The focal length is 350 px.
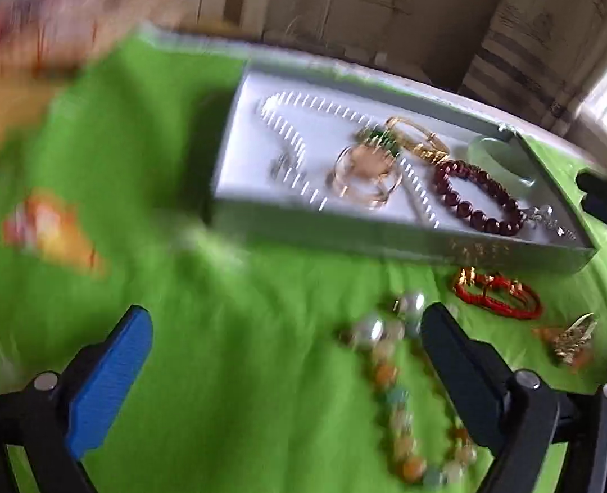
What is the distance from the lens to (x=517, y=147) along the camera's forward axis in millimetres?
310

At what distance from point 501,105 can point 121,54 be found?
0.865 m

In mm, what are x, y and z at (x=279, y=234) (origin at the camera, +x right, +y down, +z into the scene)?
(-12, -6, 170)

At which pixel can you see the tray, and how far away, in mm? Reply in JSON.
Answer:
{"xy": [401, 233], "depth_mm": 172}

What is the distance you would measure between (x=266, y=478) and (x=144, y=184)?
0.162 m

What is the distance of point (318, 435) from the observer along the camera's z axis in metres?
0.122

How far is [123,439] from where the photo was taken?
0.334 ft

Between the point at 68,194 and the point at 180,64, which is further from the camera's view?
the point at 180,64

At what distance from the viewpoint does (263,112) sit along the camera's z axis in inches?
9.83

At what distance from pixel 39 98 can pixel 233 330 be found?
669 millimetres

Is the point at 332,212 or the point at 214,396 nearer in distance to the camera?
the point at 214,396

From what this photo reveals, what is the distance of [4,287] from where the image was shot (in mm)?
117

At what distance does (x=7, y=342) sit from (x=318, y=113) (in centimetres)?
26.8

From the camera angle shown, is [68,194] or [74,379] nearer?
[74,379]

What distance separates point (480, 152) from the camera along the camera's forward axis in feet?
0.909

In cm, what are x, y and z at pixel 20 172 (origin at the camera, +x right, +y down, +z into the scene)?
(-17.3, -4.1, 15.6)

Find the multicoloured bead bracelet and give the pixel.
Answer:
[401,410]

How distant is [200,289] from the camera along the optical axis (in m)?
0.151

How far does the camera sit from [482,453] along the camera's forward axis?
126 millimetres
